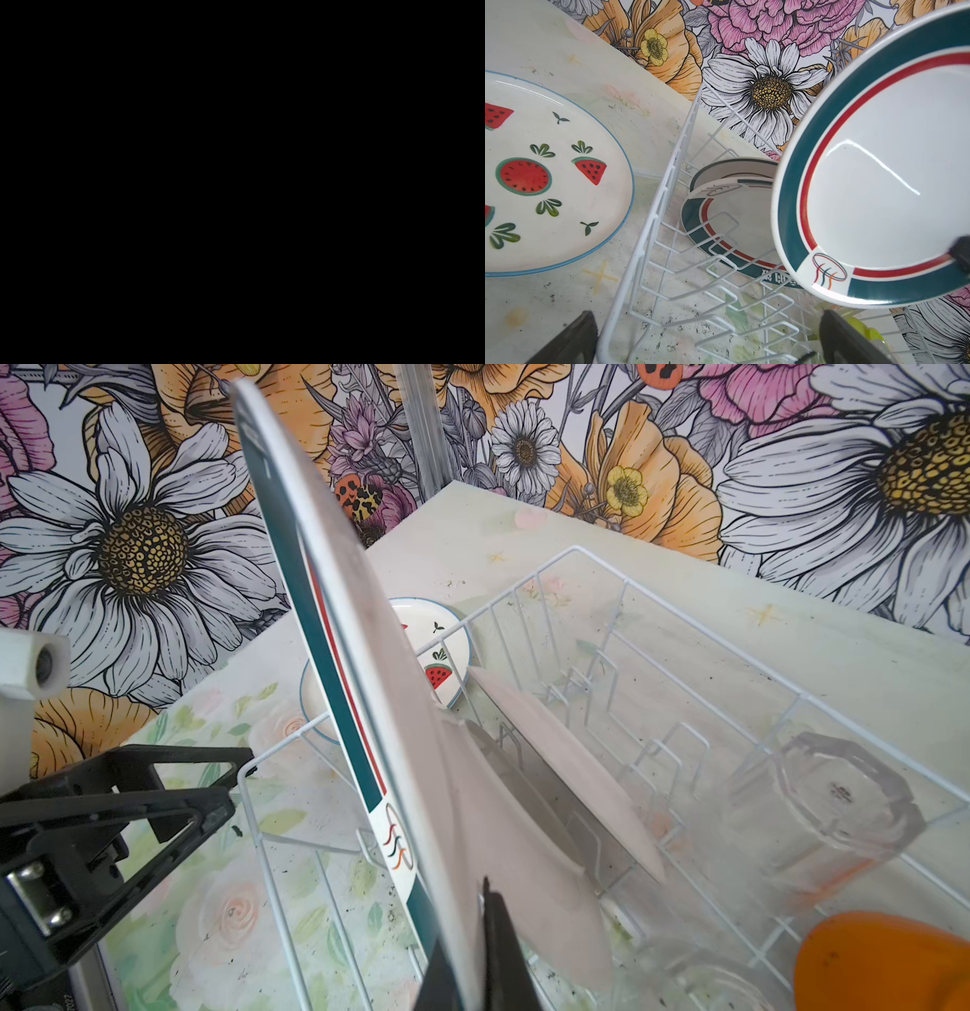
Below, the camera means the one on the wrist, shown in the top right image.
For the gripper to line up with the teal-rimmed white plate @ [912, 158], what vertical move in the tool frame is needed? No need to be exact.
43 mm up
Do we move right or left to line up with the teal-rimmed white plate @ [912, 158]?
right
How far is the teal-rimmed white plate @ [912, 158] beyond where the jaws currently end, along the gripper axis? No need to be exact.
75 mm
